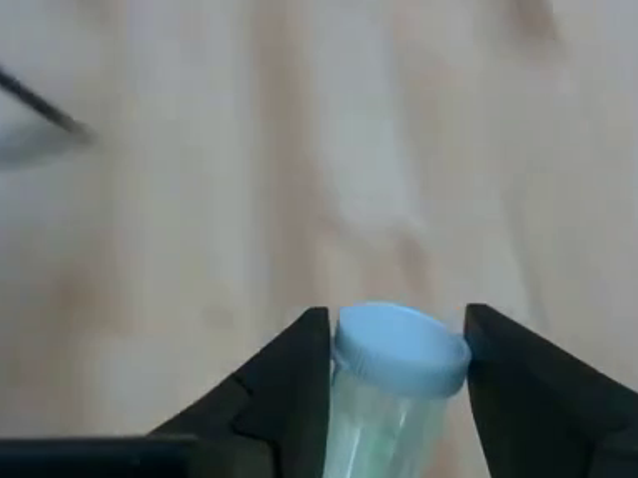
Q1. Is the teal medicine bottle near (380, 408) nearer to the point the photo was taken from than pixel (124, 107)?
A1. Yep.

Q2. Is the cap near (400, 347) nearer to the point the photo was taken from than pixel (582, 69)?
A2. Yep.

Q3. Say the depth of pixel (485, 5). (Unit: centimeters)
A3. Approx. 26.7 cm.

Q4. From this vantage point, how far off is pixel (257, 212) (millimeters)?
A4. Approx. 269 mm.

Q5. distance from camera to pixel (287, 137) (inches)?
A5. Approx. 10.9 in.

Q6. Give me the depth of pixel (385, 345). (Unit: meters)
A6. Approx. 0.100 m.

